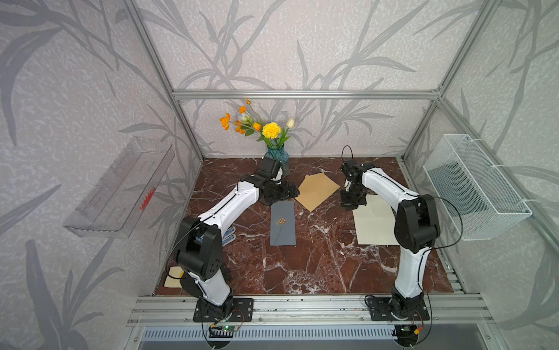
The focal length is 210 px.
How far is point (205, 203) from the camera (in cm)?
104.9
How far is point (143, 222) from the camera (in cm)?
81.4
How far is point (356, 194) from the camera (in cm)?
79.9
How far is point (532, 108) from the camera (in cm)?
61.4
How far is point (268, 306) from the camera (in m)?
0.767
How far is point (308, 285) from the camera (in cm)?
80.5
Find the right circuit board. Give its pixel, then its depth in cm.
(406, 336), 70.2 cm
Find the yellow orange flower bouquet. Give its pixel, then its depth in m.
(245, 122), 1.029 m
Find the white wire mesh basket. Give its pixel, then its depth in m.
(488, 209), 0.607 m
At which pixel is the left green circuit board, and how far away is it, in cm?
(233, 329), 70.9 cm
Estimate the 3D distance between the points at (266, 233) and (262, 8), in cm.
85.7
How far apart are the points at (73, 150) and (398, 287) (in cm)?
98.4
